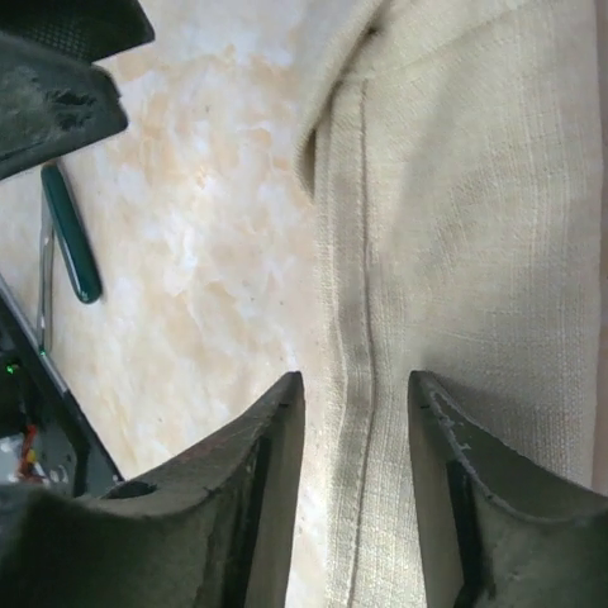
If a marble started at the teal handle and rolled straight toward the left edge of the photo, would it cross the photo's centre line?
no
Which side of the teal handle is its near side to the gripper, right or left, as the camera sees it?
right
